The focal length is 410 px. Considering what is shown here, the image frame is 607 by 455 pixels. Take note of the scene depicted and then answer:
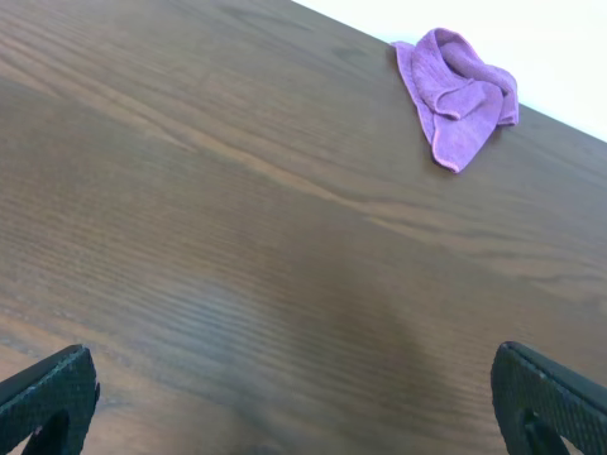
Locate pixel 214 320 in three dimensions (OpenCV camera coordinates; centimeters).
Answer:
(-5.1, 5.3, 23.1)

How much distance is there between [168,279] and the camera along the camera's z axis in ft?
0.77

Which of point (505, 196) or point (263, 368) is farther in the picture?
point (505, 196)

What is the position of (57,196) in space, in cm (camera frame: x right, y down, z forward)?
(-14.9, -1.9, 24.2)

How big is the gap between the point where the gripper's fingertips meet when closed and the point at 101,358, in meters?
0.14

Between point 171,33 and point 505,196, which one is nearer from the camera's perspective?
point 171,33

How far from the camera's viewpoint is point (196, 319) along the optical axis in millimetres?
227

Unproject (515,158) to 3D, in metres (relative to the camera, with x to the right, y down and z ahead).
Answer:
(0.243, -0.079, 0.479)

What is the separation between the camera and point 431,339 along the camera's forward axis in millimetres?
277

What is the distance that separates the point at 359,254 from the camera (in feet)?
0.99

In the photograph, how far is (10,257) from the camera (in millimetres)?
211

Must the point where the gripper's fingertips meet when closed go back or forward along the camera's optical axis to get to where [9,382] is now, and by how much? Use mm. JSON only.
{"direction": "back", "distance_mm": 24}

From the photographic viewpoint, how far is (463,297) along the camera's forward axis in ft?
1.02

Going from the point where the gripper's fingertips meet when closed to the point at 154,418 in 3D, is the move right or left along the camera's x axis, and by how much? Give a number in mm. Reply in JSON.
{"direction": "left", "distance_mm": 66}

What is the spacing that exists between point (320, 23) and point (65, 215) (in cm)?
41.8

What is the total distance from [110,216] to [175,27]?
24.9cm

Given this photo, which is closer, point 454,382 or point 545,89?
point 454,382

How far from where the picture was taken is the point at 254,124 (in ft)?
1.15

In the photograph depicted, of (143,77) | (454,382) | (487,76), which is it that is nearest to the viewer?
(454,382)

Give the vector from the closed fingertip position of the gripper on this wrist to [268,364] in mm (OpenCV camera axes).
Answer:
(-15, 41, 132)

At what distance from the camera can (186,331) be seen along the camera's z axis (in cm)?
22.1

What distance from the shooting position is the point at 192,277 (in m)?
0.24

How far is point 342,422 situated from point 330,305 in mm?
70

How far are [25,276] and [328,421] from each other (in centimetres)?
17.7

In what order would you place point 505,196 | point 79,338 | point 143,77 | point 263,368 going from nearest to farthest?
point 79,338
point 263,368
point 143,77
point 505,196

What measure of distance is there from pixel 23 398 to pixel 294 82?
0.39 meters

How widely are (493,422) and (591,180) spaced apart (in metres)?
0.40
